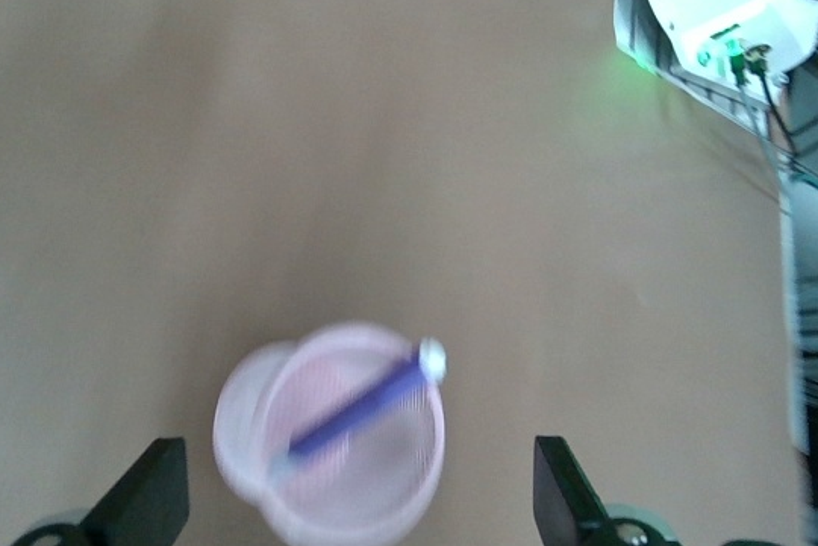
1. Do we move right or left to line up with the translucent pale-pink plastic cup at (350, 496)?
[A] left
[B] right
A
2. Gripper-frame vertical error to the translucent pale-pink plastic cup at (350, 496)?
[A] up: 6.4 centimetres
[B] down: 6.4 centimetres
B
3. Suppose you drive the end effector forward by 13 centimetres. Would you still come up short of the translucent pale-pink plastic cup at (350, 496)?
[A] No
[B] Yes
A
